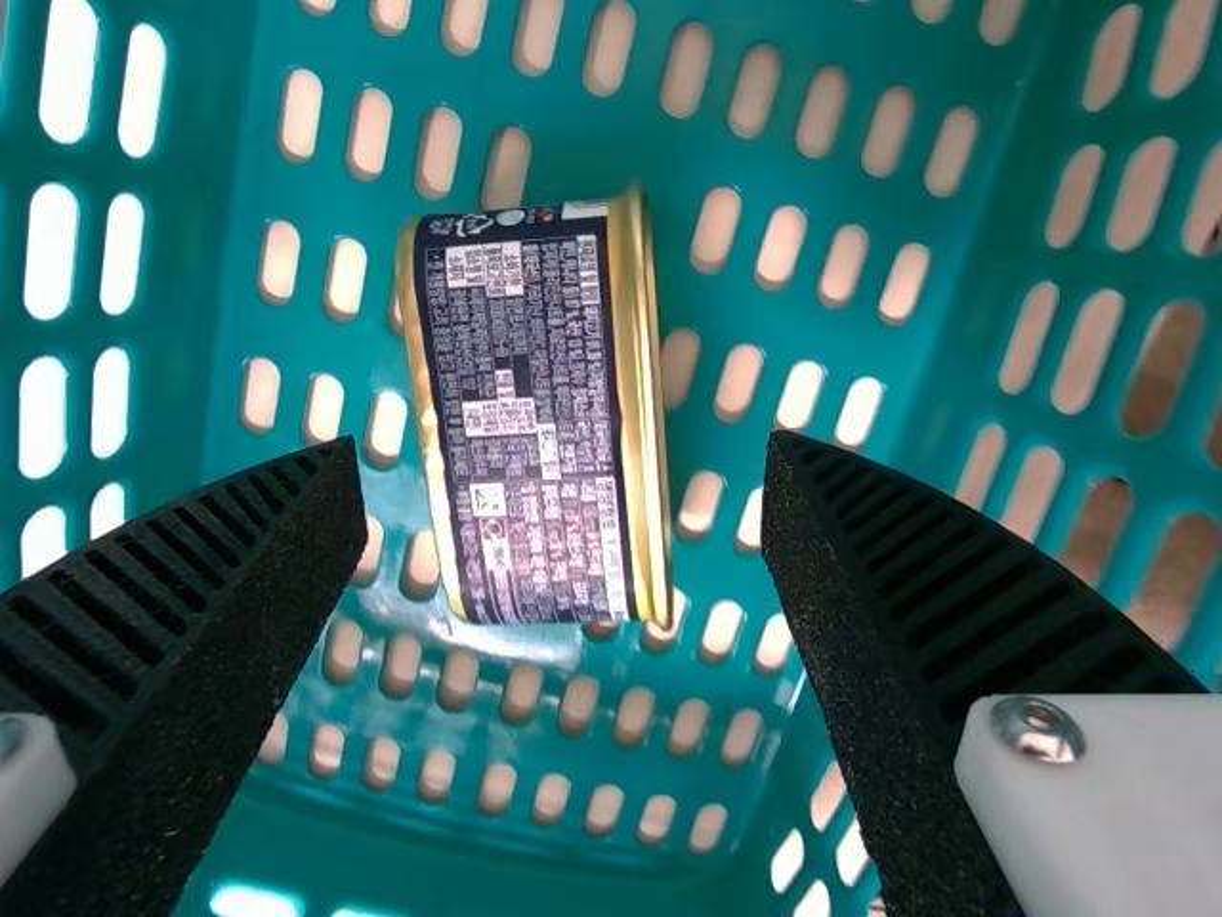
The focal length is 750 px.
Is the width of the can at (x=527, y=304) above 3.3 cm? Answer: yes
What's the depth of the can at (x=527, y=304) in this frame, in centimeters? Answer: Close to 14.7 cm.
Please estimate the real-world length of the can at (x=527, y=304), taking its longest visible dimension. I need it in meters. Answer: Around 0.089 m, longest side.
